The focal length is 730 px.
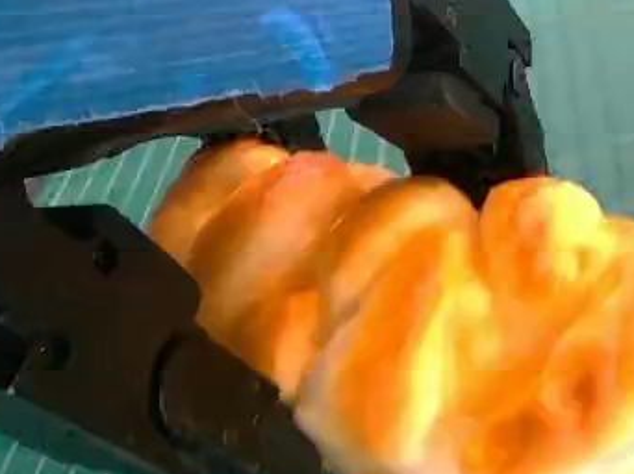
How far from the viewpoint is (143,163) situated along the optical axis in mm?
257

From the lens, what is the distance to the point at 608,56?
0.228 metres

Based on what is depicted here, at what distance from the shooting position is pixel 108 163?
263mm

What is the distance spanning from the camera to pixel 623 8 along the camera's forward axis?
9.61 inches

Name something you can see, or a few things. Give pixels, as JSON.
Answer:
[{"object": "bread", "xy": [464, 341]}]

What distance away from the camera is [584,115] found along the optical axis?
21.3 centimetres
